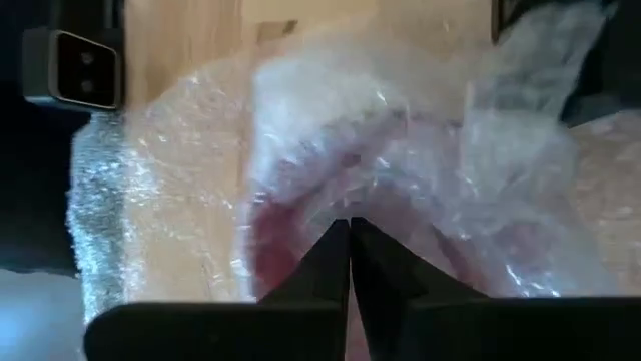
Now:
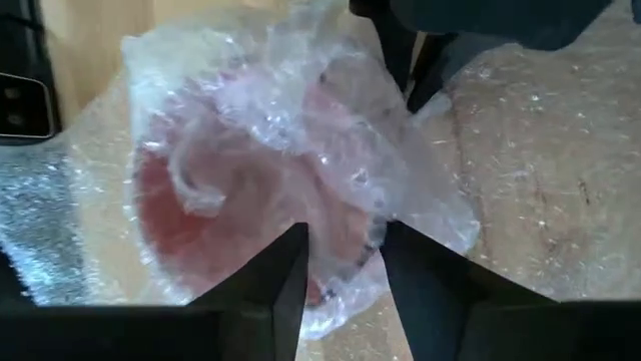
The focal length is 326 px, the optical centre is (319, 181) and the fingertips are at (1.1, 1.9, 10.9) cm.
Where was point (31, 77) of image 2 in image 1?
[106, 45]
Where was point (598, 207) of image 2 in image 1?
out of view
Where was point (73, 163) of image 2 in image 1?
[137, 157]
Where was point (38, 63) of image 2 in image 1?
[112, 27]
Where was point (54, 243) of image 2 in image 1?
[108, 234]
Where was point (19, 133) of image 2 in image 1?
[87, 101]
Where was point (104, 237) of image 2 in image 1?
[155, 238]
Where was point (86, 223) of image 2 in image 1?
[139, 221]
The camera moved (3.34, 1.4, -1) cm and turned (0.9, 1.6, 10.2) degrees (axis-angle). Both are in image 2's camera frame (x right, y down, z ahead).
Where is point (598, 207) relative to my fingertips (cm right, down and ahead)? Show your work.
Same point in image 1: out of view, so can't triangulate
Estimated depth ≈ 17.2 cm
Right of the camera ≈ 14.9 cm
Down from the camera ≈ 1.4 cm
From the fingertips = (right, down, depth) - fingertips = (14.9, 1.4, 17.2) - (1.1, 1.9, 10.9) = (13.8, -0.5, 6.3) cm
Is that point where the fingertips would close? no
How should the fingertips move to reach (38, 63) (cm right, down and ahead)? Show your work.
Same point in image 1: (112, 27)
Lens distortion: small
Without the rotation = (112, 27) rotated by (-0.9, -1.6, -10.2) degrees = (76, 71)
Disparity in x = 76 - 38 = 38 px
Pixels from centre = 76 - 319 = -243 px
Depth = (focal length × move right - pixels from centre × move ahead) / disparity = (326 × 3.34 - (-243) × (-1)) / 38 = (1088.84 - 243) / 38 = 845.84 / 38 = 22.3 cm
Right of the camera ≈ -19.5 cm
Down from the camera ≈ -8.2 cm
From the fingertips = (right, down, depth) - fingertips = (-19.5, -8.2, 22.3) - (1.1, 1.9, 10.9) = (-20.6, -10.1, 11.4) cm
Is that point where the fingertips would close? no
